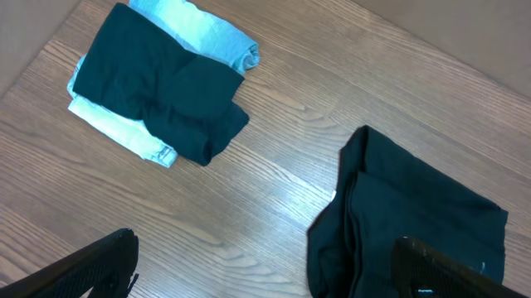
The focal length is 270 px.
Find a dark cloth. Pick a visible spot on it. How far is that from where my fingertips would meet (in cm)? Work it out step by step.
Where the fingertips would meet: at (263, 244), depth ≈ 9.5 cm
Dark cloth: at (399, 199), depth ≈ 48.7 cm
Forward = object depth − fingertip depth = 48.7 − 9.5 = 39.2 cm
Right of the fingertips ≈ 24.3 cm
Down from the fingertips ≈ 5.8 cm
Total distance = √(forward² + right² + down²) = √(39.2² + 24.3² + 5.8²) = 46.5 cm
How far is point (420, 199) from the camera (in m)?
0.492
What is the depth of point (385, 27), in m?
0.550
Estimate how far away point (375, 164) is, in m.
0.494
